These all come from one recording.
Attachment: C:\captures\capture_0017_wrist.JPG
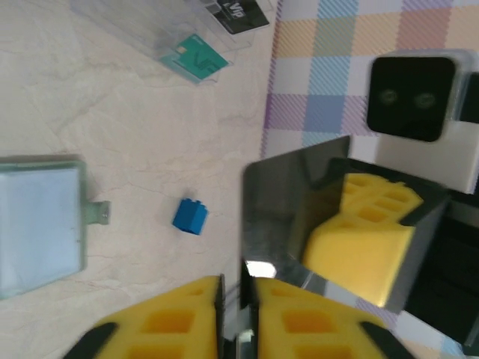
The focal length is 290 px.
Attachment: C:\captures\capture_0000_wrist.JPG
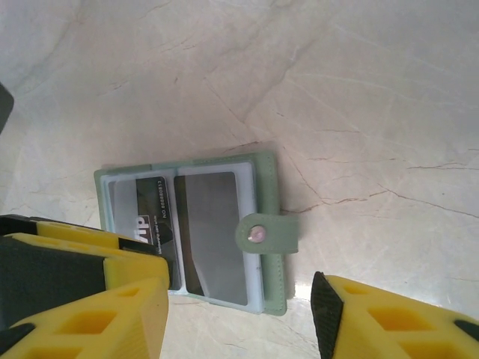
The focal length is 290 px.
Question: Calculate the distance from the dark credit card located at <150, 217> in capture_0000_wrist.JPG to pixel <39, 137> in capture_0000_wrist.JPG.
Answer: 15.8 centimetres

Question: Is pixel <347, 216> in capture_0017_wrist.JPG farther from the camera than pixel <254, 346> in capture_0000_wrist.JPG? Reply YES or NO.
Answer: NO

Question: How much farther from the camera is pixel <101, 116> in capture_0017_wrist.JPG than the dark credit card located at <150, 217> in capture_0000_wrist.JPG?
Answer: 6.3 centimetres

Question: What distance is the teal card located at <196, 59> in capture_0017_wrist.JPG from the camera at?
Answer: 35.3 centimetres

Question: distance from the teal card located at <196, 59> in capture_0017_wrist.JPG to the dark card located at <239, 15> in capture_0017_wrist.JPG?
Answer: 7.0 centimetres

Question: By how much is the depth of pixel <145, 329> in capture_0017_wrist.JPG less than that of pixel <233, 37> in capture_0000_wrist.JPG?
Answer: 12.4 centimetres

